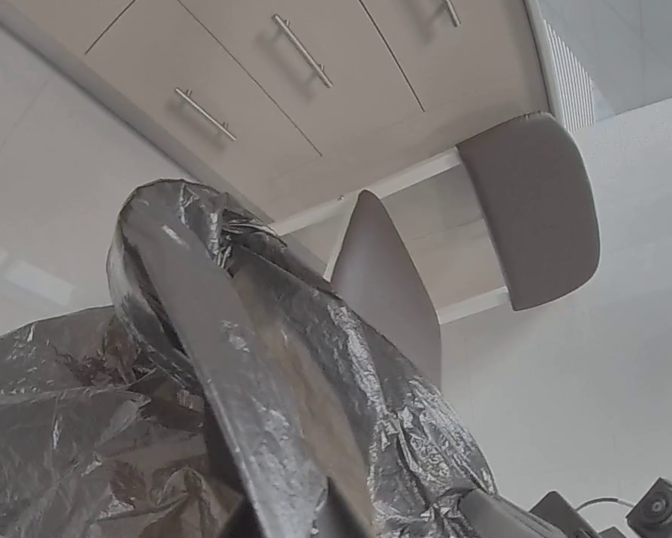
Prompt: Who's farther from the camera here, the point at (407, 113) or the point at (355, 230)?
Response: the point at (407, 113)

Prompt: From where this photo was taken, how far away is the point at (595, 400)? Report lengths in centimetres.
Response: 97.5 cm

Prompt: depth from camera for the point at (73, 28)
Report lengths in centimetres.
Response: 49.2 cm

Prompt: From where this photo was taken, how far away is the point at (479, 253)? Report lengths in centimetres.
Response: 109.6 cm

Prompt: How far does the point at (480, 104) lie from the point of view of this shot? Report lengths in centimetres.
Response: 65.8 cm

Prompt: What's the range from the camera to the point at (266, 145)? Report lengths in centimetres.
Response: 75.3 cm

